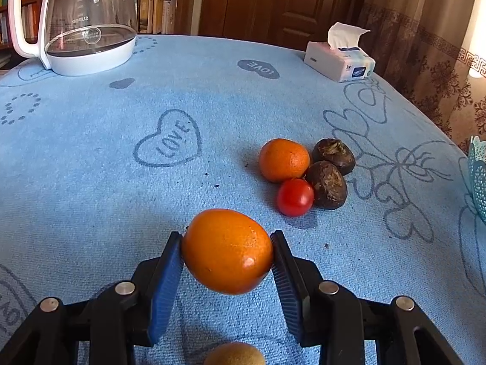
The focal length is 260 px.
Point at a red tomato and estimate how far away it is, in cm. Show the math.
Position in the image: (294, 196)
Edges: (288, 217), (302, 178)
Span in the image = √((302 − 288)² + (217 − 178)²) = 41 px
True span ≈ 2.9 cm
Depth = focal length × true span ÷ span in the image = 260 × 2.9 ÷ 41 = 18.4 cm
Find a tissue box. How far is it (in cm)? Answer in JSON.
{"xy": [339, 62], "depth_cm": 40.3}
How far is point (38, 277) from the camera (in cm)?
11.7
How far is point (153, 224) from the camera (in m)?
0.163
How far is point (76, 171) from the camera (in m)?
0.183
